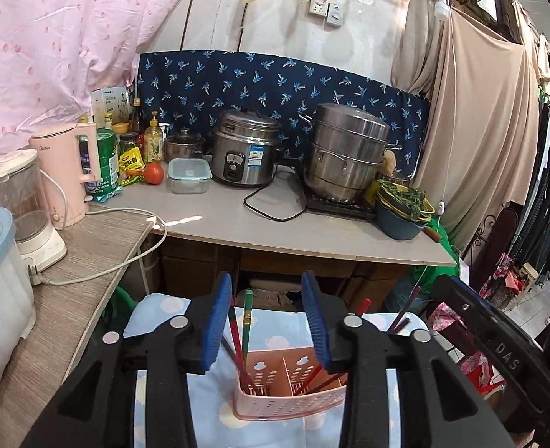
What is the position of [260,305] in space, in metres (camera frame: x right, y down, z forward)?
(-0.069, 0.398, 1.106)

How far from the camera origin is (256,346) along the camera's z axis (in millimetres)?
391

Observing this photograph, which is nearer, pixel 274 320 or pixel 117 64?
pixel 274 320

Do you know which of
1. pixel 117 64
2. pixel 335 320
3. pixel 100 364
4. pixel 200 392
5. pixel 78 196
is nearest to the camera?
pixel 100 364

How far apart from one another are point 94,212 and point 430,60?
1499 millimetres

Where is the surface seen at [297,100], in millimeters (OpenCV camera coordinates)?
(104, -541, 934)

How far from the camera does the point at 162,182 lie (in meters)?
0.776

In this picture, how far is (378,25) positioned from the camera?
81.3cm

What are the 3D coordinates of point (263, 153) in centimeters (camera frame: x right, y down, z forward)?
(-3.8, -24.5, 79.9)

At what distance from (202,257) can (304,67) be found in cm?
87.5

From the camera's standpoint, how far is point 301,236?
2.206 feet

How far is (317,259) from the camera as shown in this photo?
77.3 cm

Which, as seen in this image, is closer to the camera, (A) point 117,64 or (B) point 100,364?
(B) point 100,364

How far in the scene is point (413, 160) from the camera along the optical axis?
3.227ft

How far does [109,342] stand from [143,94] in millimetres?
1175

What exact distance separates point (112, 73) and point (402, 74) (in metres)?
1.371

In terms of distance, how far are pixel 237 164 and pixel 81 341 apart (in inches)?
27.16

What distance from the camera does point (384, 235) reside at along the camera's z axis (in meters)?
0.777

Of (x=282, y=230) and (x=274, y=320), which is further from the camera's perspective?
(x=282, y=230)

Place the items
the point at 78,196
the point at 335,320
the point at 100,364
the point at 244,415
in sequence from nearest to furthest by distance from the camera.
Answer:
the point at 100,364, the point at 335,320, the point at 244,415, the point at 78,196

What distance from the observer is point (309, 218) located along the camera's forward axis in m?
0.771

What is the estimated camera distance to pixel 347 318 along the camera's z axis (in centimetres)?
8.3

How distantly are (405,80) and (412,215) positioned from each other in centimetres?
77.7
